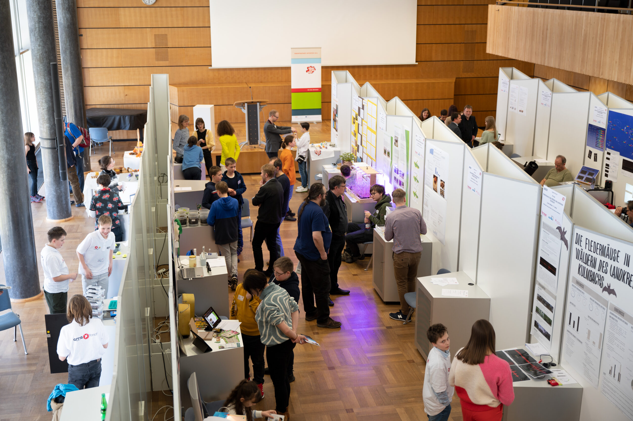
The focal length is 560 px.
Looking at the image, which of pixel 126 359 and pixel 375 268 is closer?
pixel 126 359

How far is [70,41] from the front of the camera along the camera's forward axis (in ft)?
43.5

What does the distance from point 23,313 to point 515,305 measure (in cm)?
568

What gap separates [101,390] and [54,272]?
8.21ft

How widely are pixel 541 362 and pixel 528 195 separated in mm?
1349

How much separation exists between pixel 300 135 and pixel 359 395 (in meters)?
9.50

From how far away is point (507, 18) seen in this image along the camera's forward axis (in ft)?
41.7

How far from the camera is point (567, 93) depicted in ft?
30.5

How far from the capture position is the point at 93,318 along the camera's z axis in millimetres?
4707

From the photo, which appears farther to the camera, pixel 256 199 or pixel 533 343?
pixel 256 199

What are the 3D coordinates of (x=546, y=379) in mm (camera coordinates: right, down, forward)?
(1725, 1265, 4227)

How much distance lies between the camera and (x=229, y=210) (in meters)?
6.84

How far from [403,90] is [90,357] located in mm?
12997

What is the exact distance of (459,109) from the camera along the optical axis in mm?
16781

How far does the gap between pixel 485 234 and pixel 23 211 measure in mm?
5709

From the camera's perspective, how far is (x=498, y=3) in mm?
13289

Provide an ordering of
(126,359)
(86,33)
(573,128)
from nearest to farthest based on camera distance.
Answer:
(126,359) → (573,128) → (86,33)

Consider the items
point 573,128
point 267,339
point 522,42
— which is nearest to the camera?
point 267,339

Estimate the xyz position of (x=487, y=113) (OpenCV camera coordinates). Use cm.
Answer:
(520, -295, 1711)

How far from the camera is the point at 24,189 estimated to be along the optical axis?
727 cm

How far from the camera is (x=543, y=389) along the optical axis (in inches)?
163

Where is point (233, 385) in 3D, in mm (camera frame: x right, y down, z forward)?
(-682, 1434, 4629)

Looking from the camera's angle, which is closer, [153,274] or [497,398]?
[497,398]
